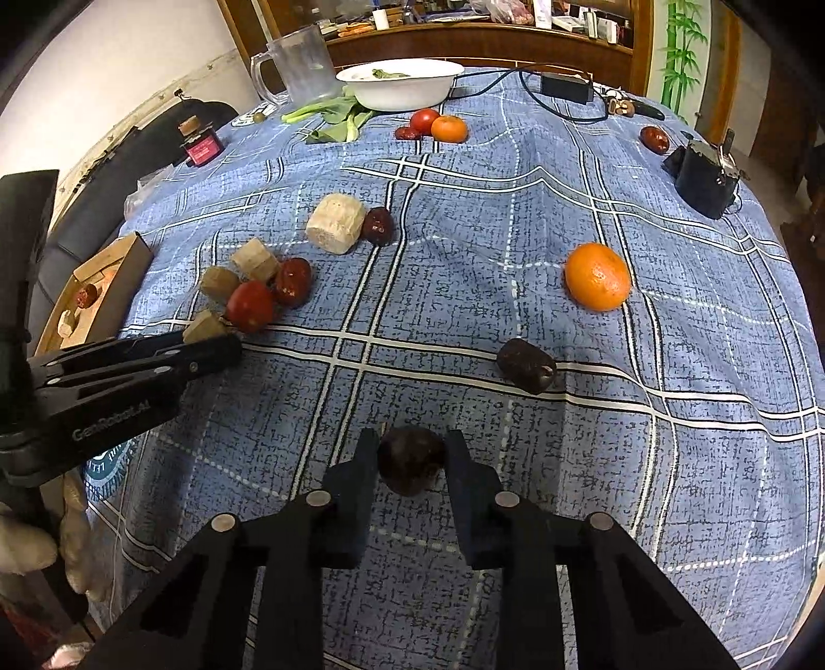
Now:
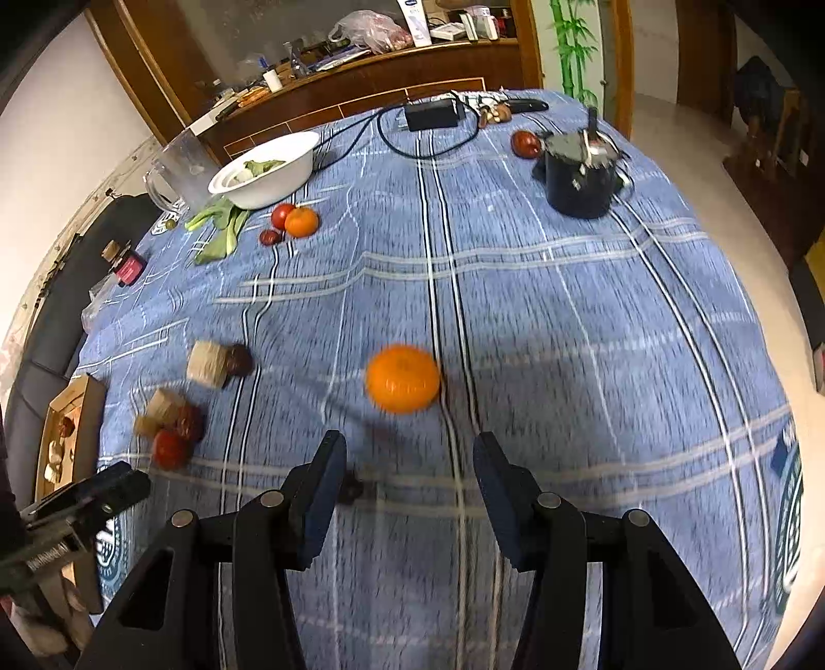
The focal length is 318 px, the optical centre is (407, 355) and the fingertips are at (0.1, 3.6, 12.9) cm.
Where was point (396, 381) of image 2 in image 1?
[605, 271]
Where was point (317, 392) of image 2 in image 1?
[489, 274]
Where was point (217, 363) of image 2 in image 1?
[355, 219]
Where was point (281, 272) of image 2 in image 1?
[434, 161]
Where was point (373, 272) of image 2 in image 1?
[547, 185]
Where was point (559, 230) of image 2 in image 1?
[690, 215]
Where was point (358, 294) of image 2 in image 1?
[536, 197]
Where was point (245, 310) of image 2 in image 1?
[390, 182]
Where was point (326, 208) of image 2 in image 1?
[475, 126]
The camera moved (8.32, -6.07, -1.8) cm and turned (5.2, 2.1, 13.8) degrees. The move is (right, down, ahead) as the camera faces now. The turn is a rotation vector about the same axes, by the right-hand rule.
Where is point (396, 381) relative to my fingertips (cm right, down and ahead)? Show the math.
Same point in image 1: (605, 271)
Lens distortion: too large to triangulate
Depth ≈ 14.9 cm
Right of the camera = (x − centre x) × depth / focal length = (396 − 407) × 14.9 / 318 = -0.5 cm
Down from the camera = (y − centre y) × depth / focal length = (381 − 355) × 14.9 / 318 = 1.2 cm
From the fingertips = (right, down, depth) − fingertips = (-0.5, 1.2, 14.9) − (0.1, 3.6, 12.9) = (-0.6, -2.4, 2.0) cm
If I closed now, would that point be between the fingertips? no
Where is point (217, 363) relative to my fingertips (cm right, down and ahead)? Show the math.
Same point in image 1: (355, 219)
Lens distortion: too large to triangulate
Depth ≈ 20.0 cm
Right of the camera ≈ -13.8 cm
Down from the camera ≈ 0.5 cm
From the fingertips = (right, down, depth) − fingertips = (-13.8, 0.5, 20.0) − (0.1, 3.6, 12.9) = (-13.9, -3.1, 7.1) cm
If I closed now, would that point be between the fingertips? no
